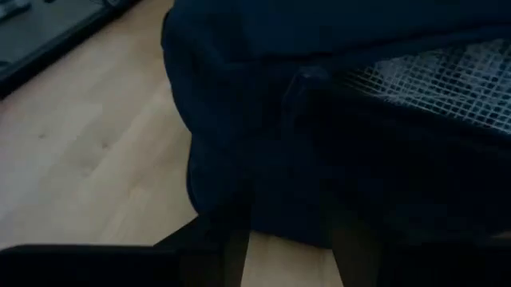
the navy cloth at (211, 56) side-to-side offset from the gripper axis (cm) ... left: 3.5
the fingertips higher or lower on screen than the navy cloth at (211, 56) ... lower
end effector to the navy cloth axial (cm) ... 5.0
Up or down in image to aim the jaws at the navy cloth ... up
